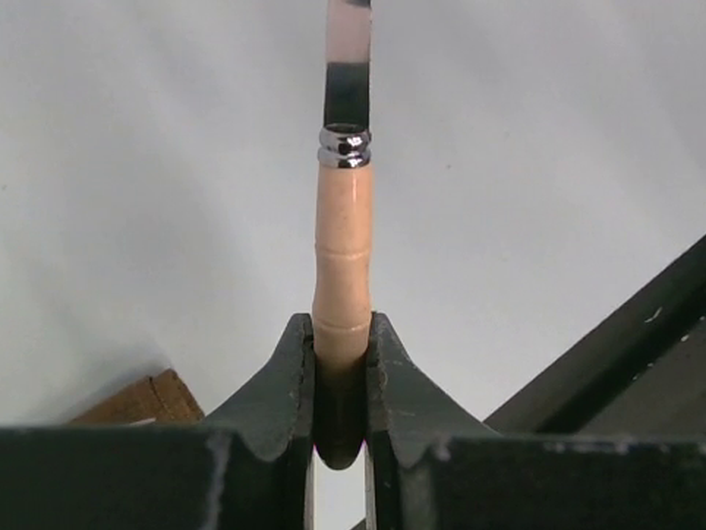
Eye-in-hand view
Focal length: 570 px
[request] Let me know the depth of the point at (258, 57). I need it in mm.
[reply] 316 mm
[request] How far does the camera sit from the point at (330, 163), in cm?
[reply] 9.9 cm
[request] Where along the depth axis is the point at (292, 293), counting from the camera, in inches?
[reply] 12.2 in
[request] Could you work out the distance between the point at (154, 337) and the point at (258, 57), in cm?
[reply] 16.2 cm
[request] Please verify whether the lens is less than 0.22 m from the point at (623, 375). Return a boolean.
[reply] false
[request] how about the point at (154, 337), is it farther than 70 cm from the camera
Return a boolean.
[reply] false
